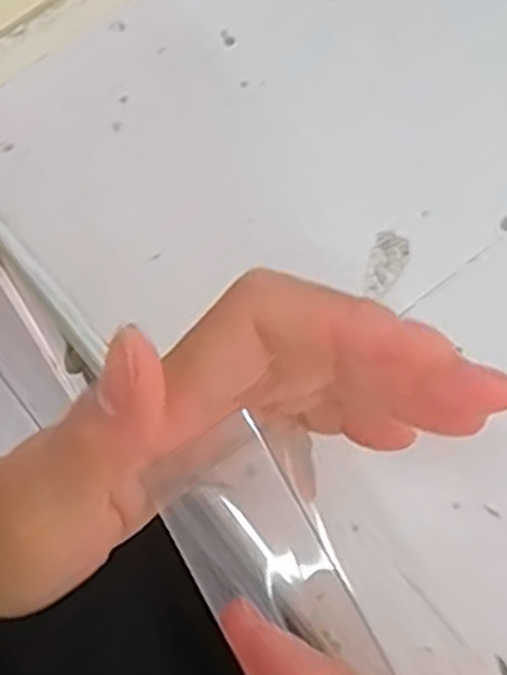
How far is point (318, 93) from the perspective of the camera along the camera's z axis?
1.154ft

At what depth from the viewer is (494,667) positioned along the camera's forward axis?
0.28 metres

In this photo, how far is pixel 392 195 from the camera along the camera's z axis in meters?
0.34

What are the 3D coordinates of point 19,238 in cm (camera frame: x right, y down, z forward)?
(-9.0, -3.7, 32.8)

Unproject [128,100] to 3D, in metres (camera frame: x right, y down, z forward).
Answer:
(-0.050, -0.092, 0.344)

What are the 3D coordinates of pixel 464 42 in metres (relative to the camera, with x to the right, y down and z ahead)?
(0.082, -0.115, 0.364)

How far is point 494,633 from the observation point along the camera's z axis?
282 millimetres

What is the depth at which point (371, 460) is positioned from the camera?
11.71 inches

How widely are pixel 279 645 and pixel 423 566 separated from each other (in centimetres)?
9.8

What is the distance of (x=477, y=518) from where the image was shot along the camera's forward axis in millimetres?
296

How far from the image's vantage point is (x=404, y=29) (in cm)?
36.5

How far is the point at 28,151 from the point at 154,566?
0.776ft

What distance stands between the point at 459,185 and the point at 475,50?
61 millimetres

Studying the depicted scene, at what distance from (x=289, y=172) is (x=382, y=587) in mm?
159

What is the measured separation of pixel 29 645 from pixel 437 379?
325mm

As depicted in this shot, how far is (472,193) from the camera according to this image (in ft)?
1.11

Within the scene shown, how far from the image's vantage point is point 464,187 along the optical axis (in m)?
0.34
